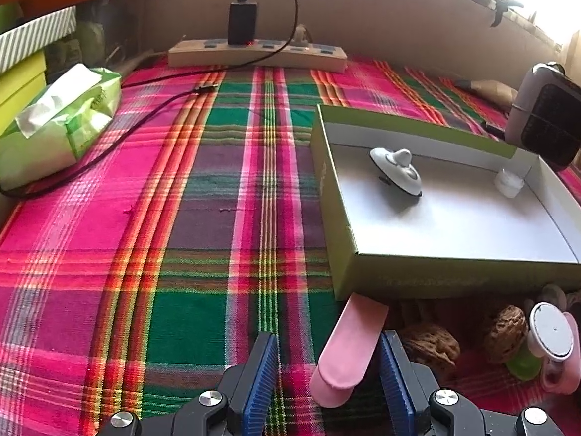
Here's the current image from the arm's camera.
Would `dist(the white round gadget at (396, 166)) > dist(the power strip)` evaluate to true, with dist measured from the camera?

no

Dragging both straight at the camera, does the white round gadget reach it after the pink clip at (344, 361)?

yes

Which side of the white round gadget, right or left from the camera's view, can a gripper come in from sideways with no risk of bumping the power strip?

right

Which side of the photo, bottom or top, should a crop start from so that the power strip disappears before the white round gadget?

top

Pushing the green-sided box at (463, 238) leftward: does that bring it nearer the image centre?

yes

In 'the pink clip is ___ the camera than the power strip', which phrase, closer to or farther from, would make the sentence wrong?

farther from

